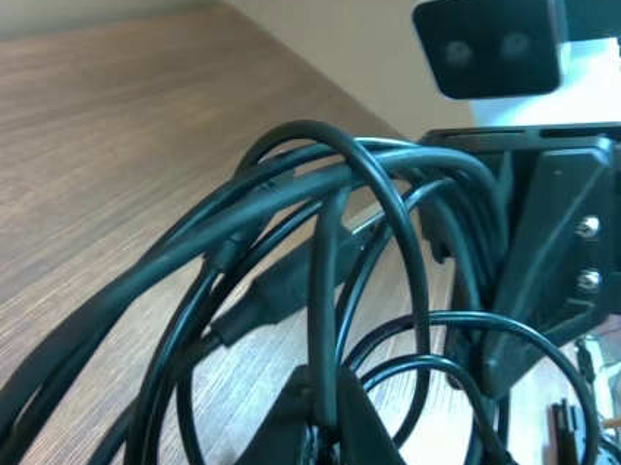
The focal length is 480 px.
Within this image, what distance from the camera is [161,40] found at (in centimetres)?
65.1

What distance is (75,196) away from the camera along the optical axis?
410 millimetres

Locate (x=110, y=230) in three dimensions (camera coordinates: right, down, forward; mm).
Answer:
(-168, -2, 406)

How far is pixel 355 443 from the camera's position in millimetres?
64

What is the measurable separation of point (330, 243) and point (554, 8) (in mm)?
100

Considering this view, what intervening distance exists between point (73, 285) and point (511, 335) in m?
0.32

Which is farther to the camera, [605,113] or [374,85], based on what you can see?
[374,85]

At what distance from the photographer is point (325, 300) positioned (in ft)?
0.28

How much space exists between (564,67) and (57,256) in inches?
14.08

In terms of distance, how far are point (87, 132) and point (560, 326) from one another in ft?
1.48

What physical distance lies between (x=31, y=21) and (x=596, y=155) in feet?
1.92

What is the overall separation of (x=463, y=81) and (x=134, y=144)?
0.41m

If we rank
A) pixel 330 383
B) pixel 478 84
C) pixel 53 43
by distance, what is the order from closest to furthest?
pixel 330 383 → pixel 478 84 → pixel 53 43

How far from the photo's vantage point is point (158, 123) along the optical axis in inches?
20.90

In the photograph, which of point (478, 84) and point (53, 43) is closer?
point (478, 84)

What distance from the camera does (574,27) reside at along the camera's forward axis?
0.14 meters

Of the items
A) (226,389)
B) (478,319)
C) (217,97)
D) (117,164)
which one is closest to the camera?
(478,319)

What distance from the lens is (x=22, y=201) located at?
15.00 inches

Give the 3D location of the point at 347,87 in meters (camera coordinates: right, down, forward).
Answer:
(0.070, -0.271, 0.874)

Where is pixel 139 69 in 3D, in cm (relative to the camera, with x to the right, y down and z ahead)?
(-20.8, -19.9, 58.0)

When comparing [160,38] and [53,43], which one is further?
[160,38]

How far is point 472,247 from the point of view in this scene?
138 mm

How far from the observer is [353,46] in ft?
2.74
